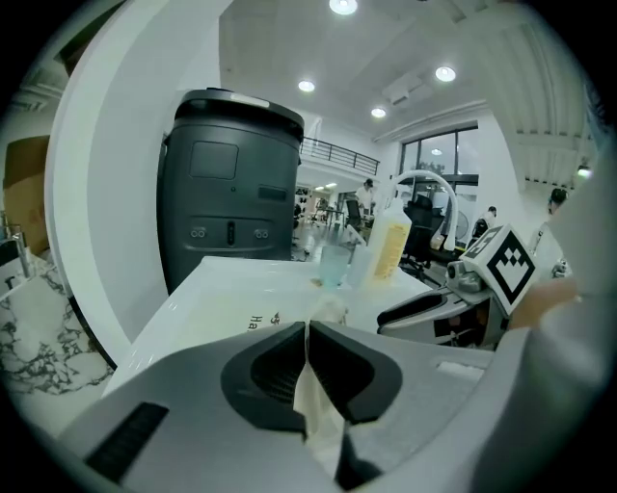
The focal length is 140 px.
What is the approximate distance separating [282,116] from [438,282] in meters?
2.27

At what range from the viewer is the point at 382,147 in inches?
208.90

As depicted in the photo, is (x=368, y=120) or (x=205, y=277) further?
(x=368, y=120)

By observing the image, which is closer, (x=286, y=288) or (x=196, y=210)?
(x=286, y=288)

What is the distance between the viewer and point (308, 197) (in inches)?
221.08

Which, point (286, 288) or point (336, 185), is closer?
point (286, 288)

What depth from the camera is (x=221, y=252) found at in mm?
488

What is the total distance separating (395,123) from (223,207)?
6.64 m

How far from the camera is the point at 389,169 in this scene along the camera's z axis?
5.19 metres

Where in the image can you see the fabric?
(313, 405)

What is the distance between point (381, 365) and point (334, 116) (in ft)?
21.84

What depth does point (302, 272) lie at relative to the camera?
1.356ft

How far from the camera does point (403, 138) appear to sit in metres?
4.20

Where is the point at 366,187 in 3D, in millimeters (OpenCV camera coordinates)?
(1226, -1273, 2789)

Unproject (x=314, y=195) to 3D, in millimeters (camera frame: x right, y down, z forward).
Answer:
(272, -2099, 5641)

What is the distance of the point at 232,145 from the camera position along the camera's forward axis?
39.9cm

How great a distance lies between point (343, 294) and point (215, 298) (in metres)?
0.30

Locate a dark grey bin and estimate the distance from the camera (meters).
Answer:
(227, 183), 0.432 meters

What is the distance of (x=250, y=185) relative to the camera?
18.63 inches
